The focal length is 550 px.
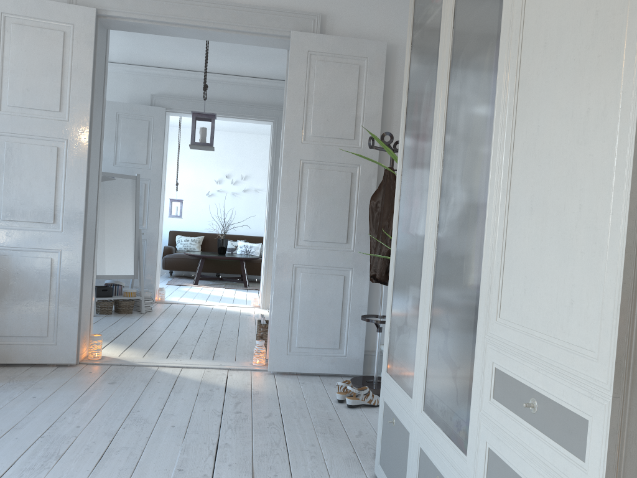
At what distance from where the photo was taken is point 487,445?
4.29 feet

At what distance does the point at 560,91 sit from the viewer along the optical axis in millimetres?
1097

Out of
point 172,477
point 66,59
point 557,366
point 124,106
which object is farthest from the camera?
point 124,106

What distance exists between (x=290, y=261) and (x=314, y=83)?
1.22 metres

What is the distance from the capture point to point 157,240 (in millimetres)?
6613

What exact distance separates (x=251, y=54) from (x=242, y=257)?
3.96m

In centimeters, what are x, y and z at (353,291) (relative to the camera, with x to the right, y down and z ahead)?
(25, 30, 385)

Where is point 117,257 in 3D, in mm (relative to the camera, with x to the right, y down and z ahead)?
(-2123, 94, 5836)

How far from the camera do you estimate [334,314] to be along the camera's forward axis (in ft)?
12.6

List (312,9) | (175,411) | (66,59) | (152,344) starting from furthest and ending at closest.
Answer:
(152,344) > (312,9) > (66,59) > (175,411)

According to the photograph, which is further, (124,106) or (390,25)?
(124,106)

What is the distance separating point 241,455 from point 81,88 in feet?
8.39

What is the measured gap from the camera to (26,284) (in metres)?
3.54

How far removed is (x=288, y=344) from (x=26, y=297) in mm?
1729

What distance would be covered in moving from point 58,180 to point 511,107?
3.12m

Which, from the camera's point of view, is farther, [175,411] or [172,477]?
[175,411]

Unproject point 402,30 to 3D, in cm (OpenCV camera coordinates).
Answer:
(59, -155, 391)

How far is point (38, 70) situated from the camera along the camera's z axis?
350 cm

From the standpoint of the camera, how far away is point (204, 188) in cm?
1064

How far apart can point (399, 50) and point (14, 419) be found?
327 centimetres

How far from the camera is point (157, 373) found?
3625mm

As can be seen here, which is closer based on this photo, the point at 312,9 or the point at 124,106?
the point at 312,9

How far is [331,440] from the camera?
268 cm
